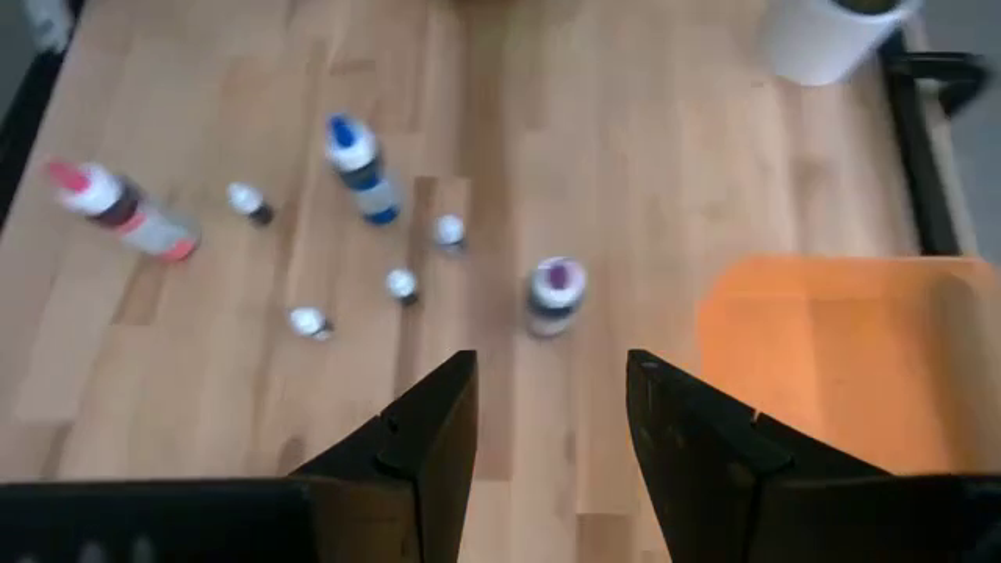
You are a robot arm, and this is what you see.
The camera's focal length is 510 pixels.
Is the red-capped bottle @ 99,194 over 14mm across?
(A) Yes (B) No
A
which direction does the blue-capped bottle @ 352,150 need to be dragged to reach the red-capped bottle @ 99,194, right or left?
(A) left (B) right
A
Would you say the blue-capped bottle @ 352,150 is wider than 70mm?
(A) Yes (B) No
B
